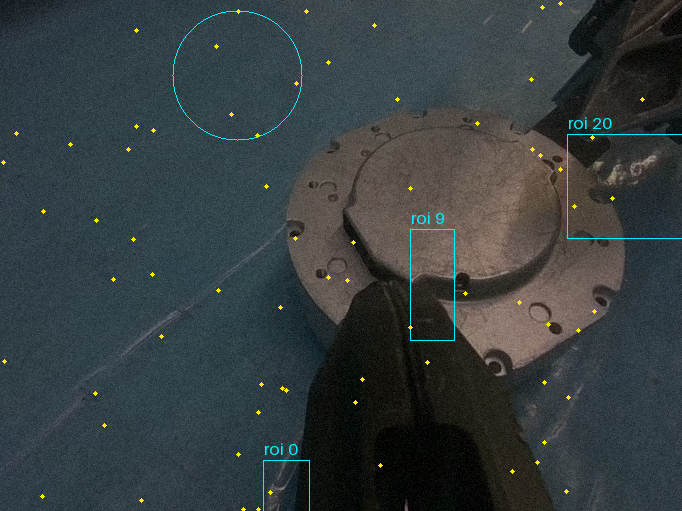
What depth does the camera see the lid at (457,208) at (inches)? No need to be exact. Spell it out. five inches
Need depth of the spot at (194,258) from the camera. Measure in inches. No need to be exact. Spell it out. six inches
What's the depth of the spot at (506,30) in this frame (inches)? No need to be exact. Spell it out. ten inches
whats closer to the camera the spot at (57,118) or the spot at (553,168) the spot at (553,168)
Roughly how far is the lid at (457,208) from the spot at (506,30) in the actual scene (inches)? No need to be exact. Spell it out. eight inches
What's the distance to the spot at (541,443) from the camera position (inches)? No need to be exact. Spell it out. five inches
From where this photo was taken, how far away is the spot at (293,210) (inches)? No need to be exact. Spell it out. five inches
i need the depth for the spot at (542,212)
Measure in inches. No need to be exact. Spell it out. five inches
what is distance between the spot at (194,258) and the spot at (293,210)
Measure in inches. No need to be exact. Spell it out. two inches
